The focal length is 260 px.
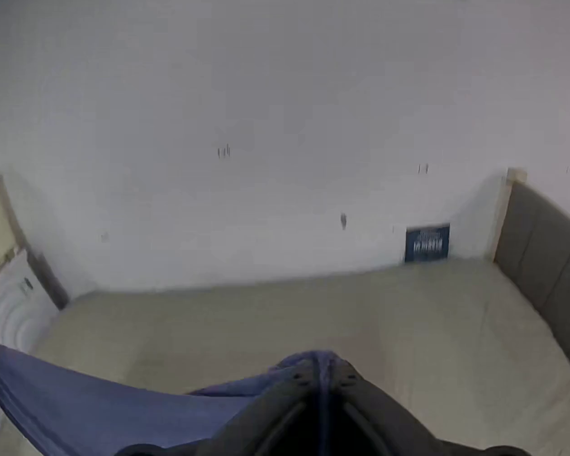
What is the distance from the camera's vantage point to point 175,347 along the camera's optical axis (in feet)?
2.372

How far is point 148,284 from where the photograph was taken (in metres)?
1.043

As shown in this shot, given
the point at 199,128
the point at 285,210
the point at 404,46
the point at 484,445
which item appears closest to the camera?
the point at 484,445

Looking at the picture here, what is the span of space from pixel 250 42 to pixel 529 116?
94.5 cm

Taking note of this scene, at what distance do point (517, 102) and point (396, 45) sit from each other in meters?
0.470

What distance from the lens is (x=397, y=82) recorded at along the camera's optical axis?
0.617 metres

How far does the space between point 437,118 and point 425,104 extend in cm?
5.7

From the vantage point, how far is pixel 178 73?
0.657 metres

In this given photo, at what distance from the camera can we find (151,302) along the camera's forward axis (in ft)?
3.153

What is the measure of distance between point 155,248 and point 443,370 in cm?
104.4

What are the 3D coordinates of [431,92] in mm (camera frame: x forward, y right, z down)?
(612, 413, -415)

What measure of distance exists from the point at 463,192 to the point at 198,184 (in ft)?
2.951

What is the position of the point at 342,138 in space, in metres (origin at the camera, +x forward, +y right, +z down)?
(0.716, 0.161, -0.266)

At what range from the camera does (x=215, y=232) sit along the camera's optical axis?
0.895 meters

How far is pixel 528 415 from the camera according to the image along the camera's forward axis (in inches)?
10.67

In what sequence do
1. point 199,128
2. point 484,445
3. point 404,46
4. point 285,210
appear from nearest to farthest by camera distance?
point 484,445 < point 404,46 < point 199,128 < point 285,210

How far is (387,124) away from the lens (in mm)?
680

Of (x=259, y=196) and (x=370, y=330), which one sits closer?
(x=370, y=330)

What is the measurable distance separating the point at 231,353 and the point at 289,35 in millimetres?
901

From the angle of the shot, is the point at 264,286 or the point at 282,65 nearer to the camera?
the point at 282,65

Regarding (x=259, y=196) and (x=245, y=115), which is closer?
(x=245, y=115)

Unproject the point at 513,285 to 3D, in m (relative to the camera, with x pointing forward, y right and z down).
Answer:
(0.594, 0.738, 0.175)

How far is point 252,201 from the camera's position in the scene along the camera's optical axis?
83.4 centimetres
